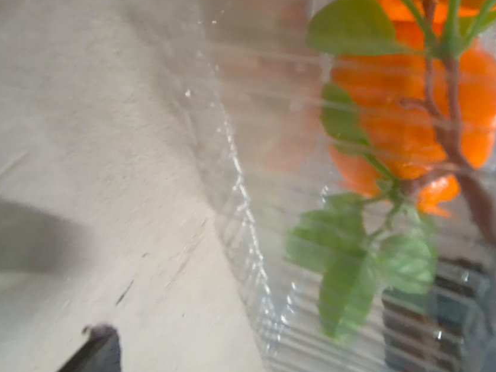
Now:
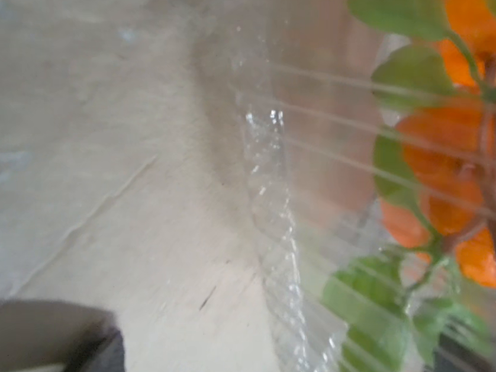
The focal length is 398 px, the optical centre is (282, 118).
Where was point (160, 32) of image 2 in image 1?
[7, 19]
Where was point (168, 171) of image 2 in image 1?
[46, 167]
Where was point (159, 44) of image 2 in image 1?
[8, 32]
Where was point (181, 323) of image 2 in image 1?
[94, 320]
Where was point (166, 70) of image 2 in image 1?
[23, 60]
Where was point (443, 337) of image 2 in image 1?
moved
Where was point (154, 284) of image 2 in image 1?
[50, 283]
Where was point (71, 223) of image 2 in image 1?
out of view
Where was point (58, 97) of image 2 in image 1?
out of view
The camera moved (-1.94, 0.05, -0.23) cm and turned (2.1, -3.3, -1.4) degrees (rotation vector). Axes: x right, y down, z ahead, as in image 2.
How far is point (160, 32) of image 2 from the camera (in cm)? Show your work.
Match in image 1: (7, 19)
Lens distortion: small, but non-square pixels can throw off triangulation
Depth ≈ 7.1 cm
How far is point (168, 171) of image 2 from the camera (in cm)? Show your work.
Match in image 1: (46, 167)
Lens distortion: small
Corrected for the turn = (46, 167) rotated by (-2.1, 3.3, 1.4) degrees = (74, 175)
Shift in x = 74 - 168 = -94 px
Pixels from centre = 74 - 282 = -208 px
Depth = (focal length * move right - pixels from centre * move ahead) / shift = (398 * (-1.94) - (-208) * (-0.23)) / (-94) = (-772.12 - 47.84) / (-94) = -819.96 / (-94) = 8.7 cm
